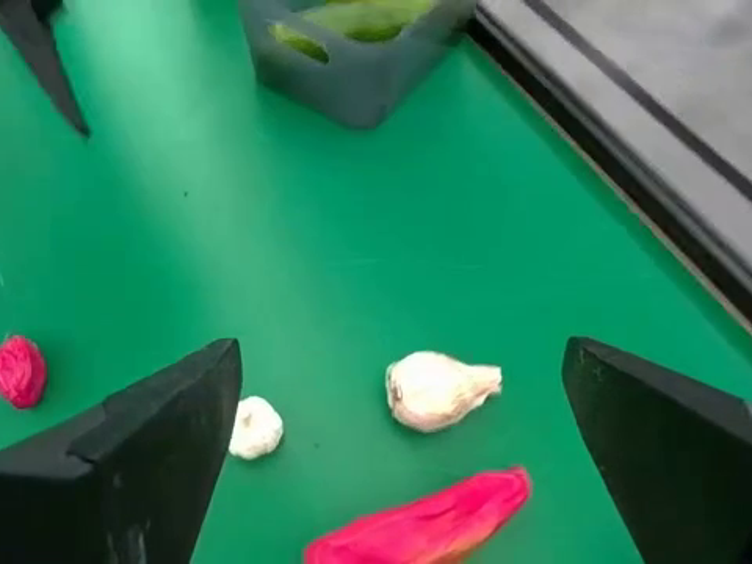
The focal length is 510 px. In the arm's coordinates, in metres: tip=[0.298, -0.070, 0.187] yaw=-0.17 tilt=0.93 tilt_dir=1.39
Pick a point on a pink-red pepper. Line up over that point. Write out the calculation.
Pink-red pepper: at (430, 531)
Spot straight below the gripper: (361, 510)
Gap right in the picture ≈ 0.031 m
Gap up in the picture ≈ -0.014 m
Picture right, in the arm's axes = (cos(yaw), sin(yaw)) = (cos(-0.17), sin(-0.17)) = (0.986, -0.169)
Picture up, in the arm's axes = (-sin(yaw), cos(yaw)) = (0.169, 0.986)
Move = gap right × picture right + gap up × picture up = 0.031 × (0.986, -0.169) + (-0.014) × (0.169, 0.986) = (0.028, -0.019) m
New position = tip + move = (0.298, -0.070) + (0.028, -0.019) = (0.326, -0.089) m
Length of the move = √(0.028² + (-0.019)²) = 0.034 m
Already lined up (within 0.02 m)? 0.034 ≥ 0.02, so no
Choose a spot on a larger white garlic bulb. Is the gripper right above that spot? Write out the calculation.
Larger white garlic bulb: at (439, 389)
Spot straight below the gripper: (361, 510)
Gap right in the picture ≈ 0.041 m
Gap up in the picture ≈ 0.054 m
Picture right, in the arm's axes = (cos(yaw), sin(yaw)) = (cos(-0.17), sin(-0.17)) = (0.986, -0.169)
Picture up, in the arm's axes = (-sin(yaw), cos(yaw)) = (0.169, 0.986)
Move = gap right × picture right + gap up × picture up = 0.041 × (0.986, -0.169) + 0.054 × (0.169, 0.986) = (0.050, 0.046) m
New position = tip + move = (0.298, -0.070) + (0.050, 0.046) = (0.348, -0.024) m
Length of the move = √(0.050² + 0.046²) = 0.068 m
Lined up (within 0.02 m)? 0.068 ≥ 0.02, so no
